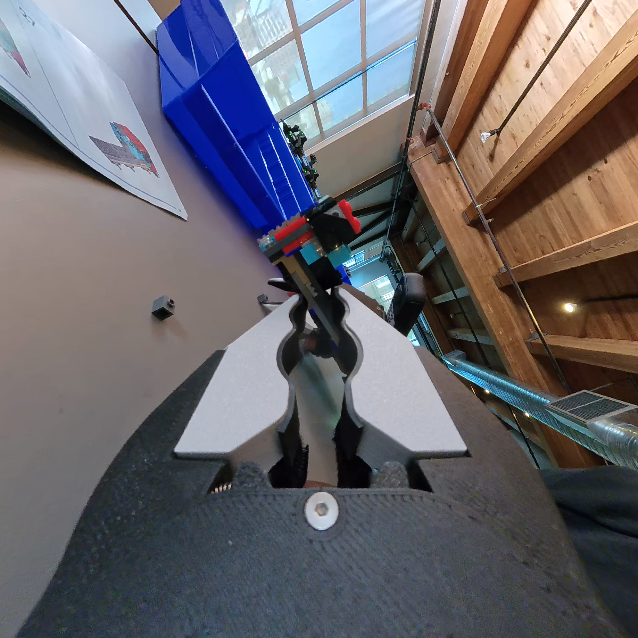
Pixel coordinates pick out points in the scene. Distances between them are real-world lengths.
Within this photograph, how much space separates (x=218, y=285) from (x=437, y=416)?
0.724 feet

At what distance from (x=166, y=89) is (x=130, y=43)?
0.167ft

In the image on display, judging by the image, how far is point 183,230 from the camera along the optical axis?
0.23 metres

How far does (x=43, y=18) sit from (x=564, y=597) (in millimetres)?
340

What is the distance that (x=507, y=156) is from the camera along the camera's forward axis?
3699 millimetres

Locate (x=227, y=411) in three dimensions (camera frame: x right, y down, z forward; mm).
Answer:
(-24, 24, 73)

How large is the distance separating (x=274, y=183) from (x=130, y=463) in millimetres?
510

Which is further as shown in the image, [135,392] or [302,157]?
[302,157]

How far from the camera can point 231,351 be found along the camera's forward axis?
93 mm

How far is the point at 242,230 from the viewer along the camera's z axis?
0.39 meters

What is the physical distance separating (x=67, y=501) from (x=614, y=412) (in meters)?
3.97

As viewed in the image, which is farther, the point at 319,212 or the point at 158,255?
the point at 158,255

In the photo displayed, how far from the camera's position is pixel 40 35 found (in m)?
0.17

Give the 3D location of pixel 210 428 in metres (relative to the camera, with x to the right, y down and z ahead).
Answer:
(-0.027, 0.027, 0.069)

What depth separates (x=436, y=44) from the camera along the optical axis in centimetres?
334.3

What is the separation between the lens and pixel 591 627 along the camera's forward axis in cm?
4.0

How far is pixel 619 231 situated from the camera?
2.42 m

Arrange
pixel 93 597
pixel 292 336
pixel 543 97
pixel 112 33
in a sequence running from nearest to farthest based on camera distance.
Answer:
pixel 93 597 → pixel 292 336 → pixel 112 33 → pixel 543 97

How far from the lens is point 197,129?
310 mm

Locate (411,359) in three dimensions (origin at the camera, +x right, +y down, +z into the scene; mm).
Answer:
(29, 13, 89)

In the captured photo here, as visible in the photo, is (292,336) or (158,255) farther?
(158,255)

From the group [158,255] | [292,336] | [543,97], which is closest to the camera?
[292,336]

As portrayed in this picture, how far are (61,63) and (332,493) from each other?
0.911 feet
